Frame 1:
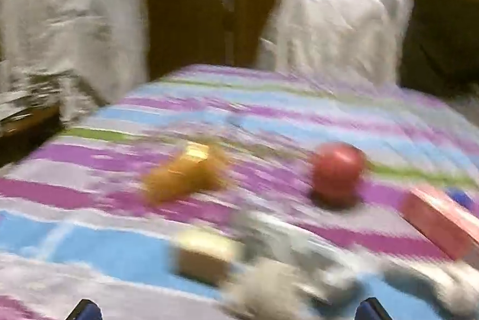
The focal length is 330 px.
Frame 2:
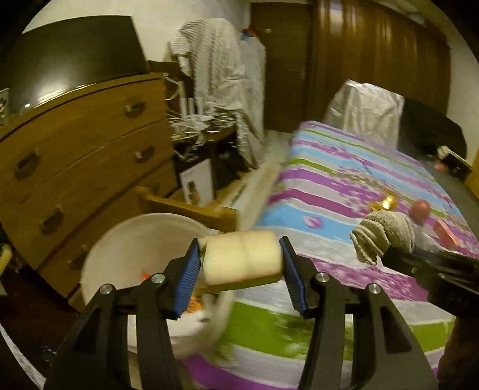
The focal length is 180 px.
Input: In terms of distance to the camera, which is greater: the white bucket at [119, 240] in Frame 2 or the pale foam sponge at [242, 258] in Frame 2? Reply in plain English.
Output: My answer is the white bucket.
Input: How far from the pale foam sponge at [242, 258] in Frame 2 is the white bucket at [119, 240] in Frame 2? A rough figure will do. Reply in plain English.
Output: The distance is about 31 cm.
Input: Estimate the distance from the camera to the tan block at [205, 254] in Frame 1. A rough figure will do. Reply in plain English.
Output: That's 25 cm.
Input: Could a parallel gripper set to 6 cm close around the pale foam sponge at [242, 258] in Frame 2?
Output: Yes
